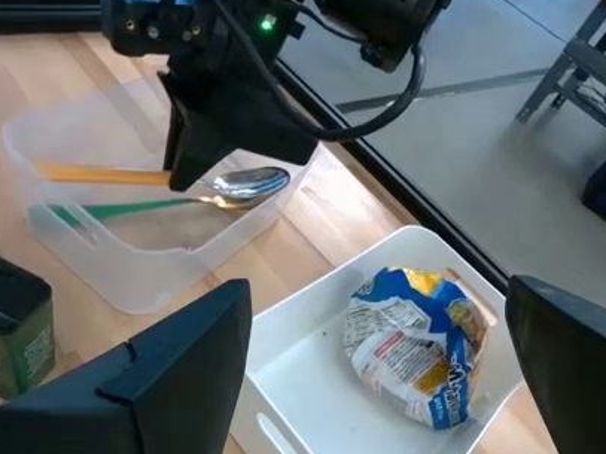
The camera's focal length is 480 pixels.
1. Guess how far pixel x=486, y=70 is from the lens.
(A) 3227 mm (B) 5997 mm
A
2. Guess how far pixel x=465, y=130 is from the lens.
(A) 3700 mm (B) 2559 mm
B
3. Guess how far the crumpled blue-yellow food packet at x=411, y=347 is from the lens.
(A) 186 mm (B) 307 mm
B
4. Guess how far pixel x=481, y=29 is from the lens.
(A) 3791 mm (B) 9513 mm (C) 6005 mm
A
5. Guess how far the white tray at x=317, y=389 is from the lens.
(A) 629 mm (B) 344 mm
B
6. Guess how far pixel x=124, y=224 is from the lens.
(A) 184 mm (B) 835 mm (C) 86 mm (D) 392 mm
D
